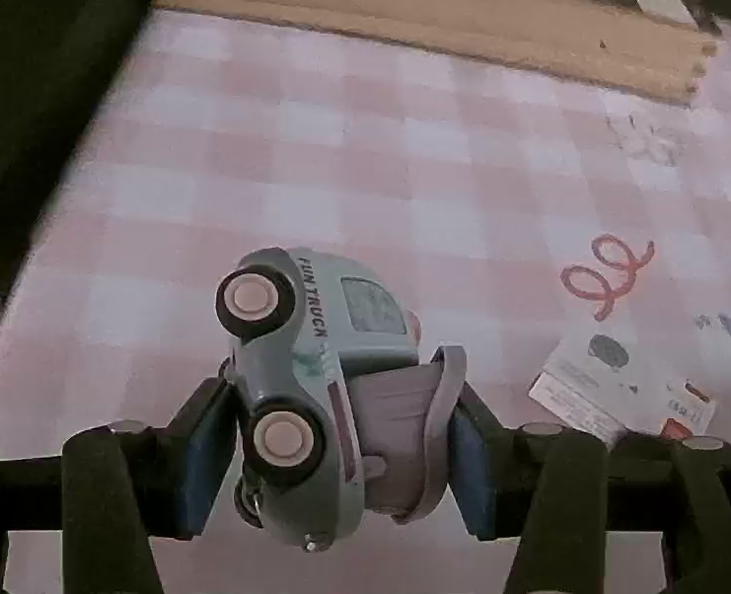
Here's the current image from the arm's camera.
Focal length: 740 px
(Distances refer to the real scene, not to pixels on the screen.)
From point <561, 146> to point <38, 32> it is 22.8 cm.
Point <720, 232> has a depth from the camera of 29.8 cm.
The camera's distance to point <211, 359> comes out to 21.4 cm.
